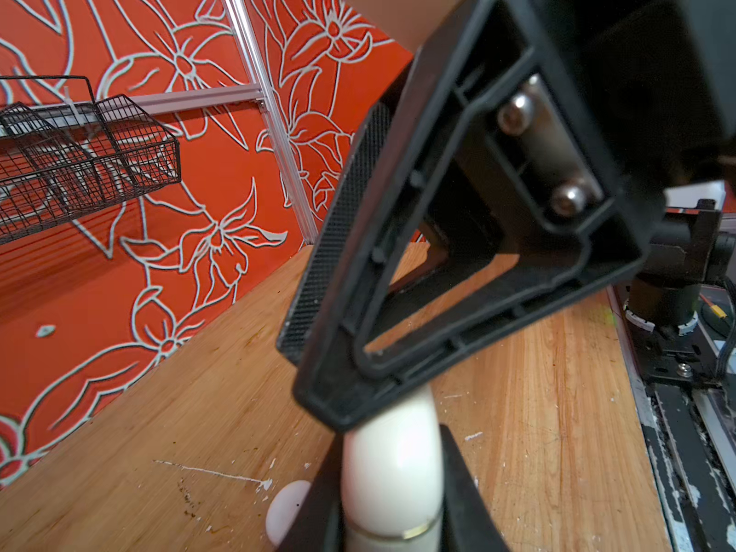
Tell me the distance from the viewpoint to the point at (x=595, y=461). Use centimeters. I'd estimate 26.7 cm.
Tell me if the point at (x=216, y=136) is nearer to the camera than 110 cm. Yes.
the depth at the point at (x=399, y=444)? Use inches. Roughly 2.7 in.
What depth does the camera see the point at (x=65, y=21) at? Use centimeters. 49.4 cm, roughly.
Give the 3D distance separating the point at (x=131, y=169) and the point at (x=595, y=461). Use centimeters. Roughly 73.9 cm in a straight line.
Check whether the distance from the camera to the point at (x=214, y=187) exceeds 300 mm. Yes.
